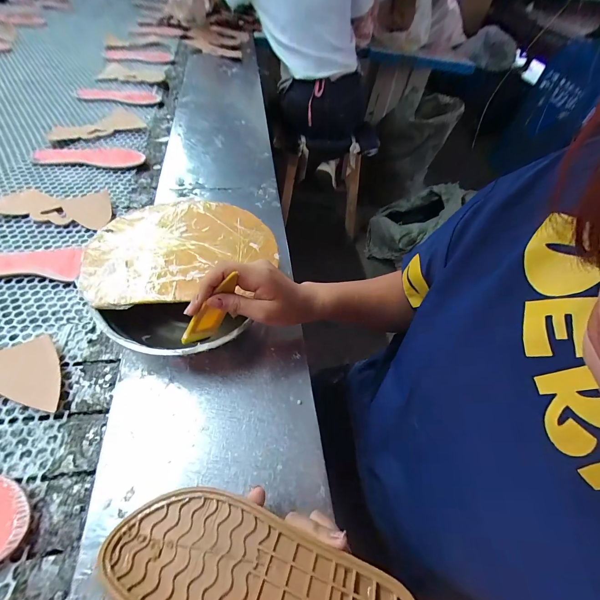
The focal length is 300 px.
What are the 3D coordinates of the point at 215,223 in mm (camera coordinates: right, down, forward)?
(-124, -113, 437)

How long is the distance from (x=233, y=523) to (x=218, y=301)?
0.634ft

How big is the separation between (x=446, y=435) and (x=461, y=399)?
3.6 centimetres

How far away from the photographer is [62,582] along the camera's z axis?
27.1 centimetres

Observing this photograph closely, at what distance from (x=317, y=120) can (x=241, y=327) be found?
1.09 metres

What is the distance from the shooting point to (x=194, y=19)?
122.5cm

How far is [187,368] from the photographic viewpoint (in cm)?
37.4

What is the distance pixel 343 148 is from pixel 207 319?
1.23 m

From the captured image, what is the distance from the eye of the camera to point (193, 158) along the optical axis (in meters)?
0.64

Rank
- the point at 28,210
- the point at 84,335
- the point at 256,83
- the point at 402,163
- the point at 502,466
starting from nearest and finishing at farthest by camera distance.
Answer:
the point at 502,466 → the point at 84,335 → the point at 28,210 → the point at 256,83 → the point at 402,163

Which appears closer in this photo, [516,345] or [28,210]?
[516,345]

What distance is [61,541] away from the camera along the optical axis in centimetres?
29.0

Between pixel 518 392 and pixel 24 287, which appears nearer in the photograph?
pixel 518 392

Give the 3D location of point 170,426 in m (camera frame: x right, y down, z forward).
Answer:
(-0.146, 0.143, 0.335)

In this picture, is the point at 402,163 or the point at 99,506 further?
the point at 402,163

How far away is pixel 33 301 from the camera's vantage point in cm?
43.7

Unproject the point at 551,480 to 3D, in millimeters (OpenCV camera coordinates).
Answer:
(158, 113, 186)

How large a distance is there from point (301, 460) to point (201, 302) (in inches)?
7.99

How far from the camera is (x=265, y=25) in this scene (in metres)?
1.09

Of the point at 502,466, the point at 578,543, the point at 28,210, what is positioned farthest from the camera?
the point at 28,210

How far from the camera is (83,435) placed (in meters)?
0.35

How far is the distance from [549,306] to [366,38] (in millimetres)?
1513

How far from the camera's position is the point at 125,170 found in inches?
24.70
